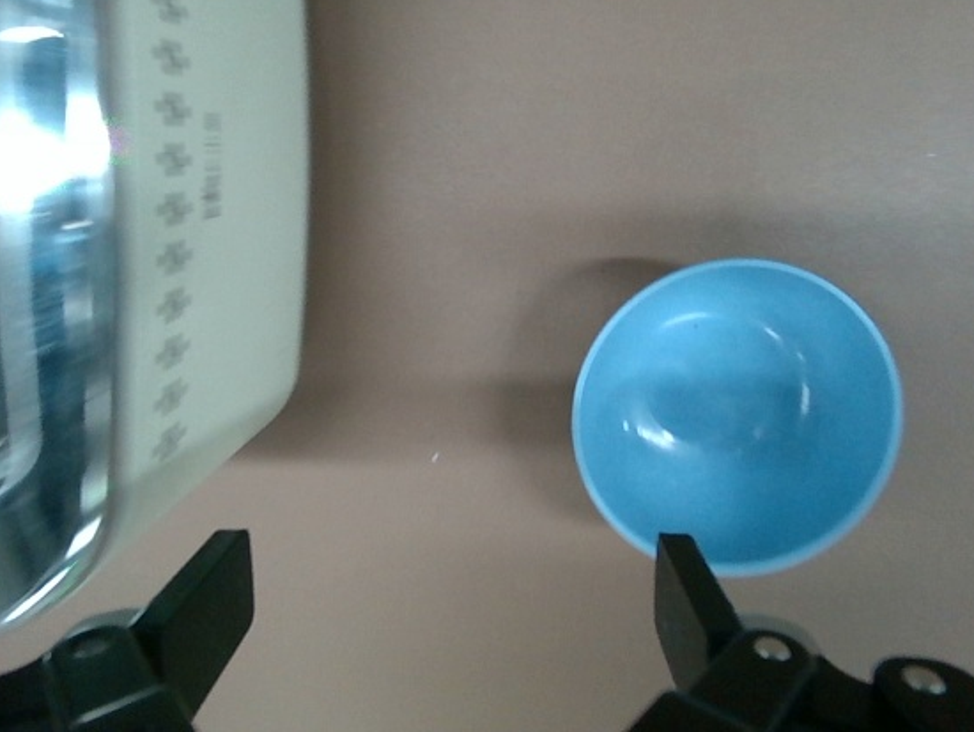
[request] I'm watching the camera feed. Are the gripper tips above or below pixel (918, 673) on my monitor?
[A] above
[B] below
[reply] [A] above
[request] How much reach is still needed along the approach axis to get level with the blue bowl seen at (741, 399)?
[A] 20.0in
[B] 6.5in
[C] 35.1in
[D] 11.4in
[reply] [B] 6.5in
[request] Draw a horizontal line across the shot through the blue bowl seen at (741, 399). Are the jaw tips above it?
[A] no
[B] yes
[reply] [A] no
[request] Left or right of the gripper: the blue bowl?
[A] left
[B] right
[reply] [B] right
